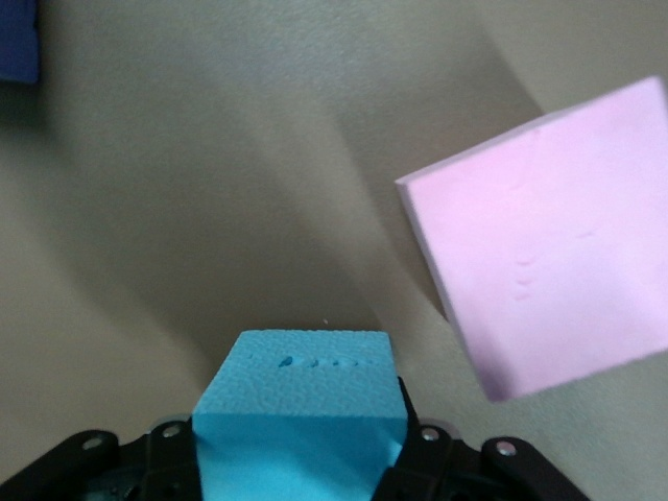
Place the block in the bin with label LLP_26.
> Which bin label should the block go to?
LLP_26
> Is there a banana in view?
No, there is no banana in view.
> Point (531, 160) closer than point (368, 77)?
yes
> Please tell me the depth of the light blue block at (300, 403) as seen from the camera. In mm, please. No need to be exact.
roughly 116 mm
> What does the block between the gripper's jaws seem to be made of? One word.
Foam
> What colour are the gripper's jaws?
Black
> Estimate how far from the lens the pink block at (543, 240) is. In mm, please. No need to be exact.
roughly 97 mm
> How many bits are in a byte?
Eight bits
